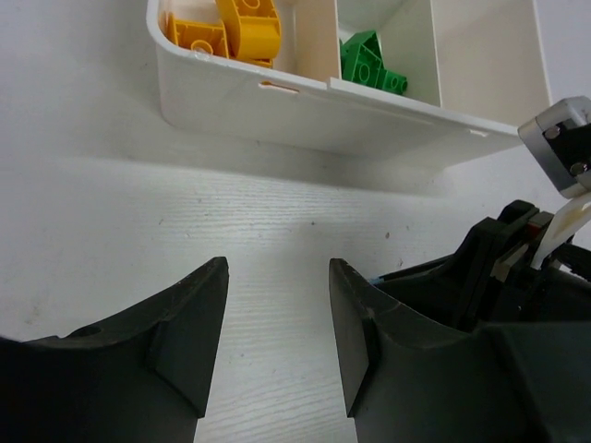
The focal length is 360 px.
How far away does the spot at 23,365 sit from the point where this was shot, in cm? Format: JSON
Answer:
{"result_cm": 4.1}
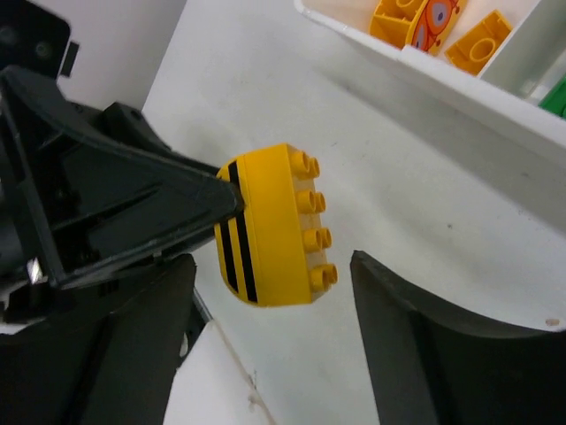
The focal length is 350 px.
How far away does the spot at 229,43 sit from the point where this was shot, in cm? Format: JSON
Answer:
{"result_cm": 39.1}
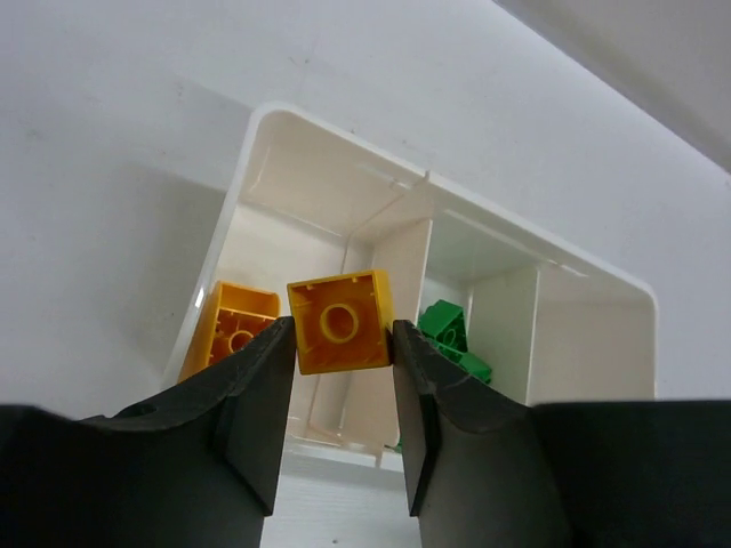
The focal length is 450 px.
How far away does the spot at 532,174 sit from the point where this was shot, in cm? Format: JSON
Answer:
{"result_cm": 41.0}
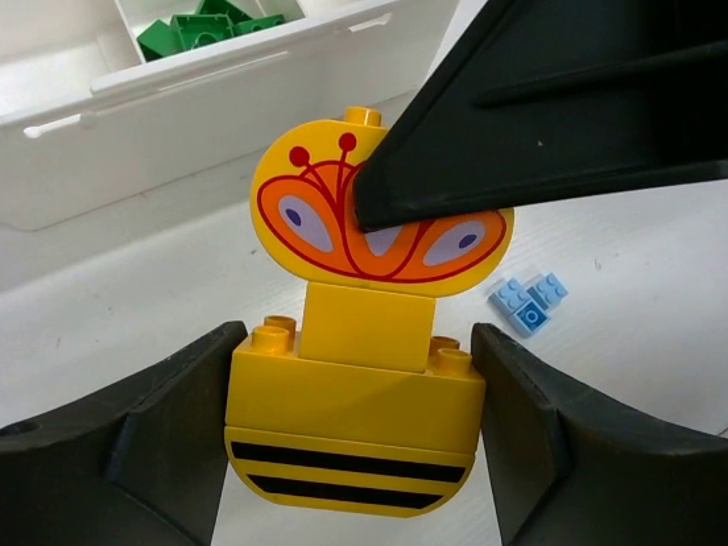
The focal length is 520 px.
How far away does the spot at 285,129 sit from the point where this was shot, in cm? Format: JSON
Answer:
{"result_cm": 30.8}
